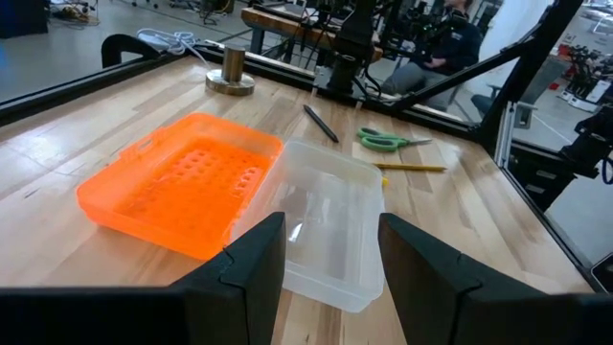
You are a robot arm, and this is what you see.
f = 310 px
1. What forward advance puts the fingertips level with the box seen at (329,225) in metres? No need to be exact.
The box: 0.21 m.
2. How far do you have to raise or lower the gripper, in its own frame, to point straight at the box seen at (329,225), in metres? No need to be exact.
Move the gripper 0.12 m down.
